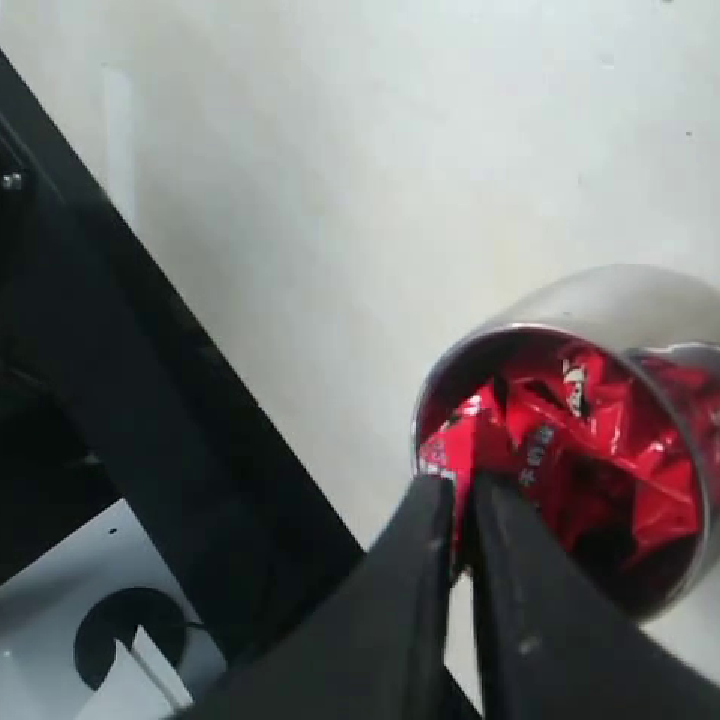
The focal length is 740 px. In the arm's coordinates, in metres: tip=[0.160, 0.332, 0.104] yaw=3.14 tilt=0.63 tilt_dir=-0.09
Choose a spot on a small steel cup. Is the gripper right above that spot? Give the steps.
Small steel cup: pixel (657, 321)
Spot straight below the gripper: (582, 436)
Offset right in the image ≈ 0.006 m
Offset up in the image ≈ 0.021 m
Image right, in the arm's axes = (cos(yaw), sin(yaw)) = (cos(3.14), sin(3.14)) = (-1.000, 0.002)
Image up, in the arm's axes = (-sin(yaw), cos(yaw)) = (-0.002, -1.000)
Move = offset right × image right + offset up × image up = 0.006 × (-1.000, 0.002) + 0.021 × (-0.002, -1.000) = (-0.006, -0.021) m
Target = tip + move = (0.160, 0.332) + (-0.006, -0.021) = (0.154, 0.311) m
Length of the move = √((-0.006)² + (-0.021)²) = 0.022 m
Lined up (within 0.02 m)? 0.022 ≥ 0.02, so no
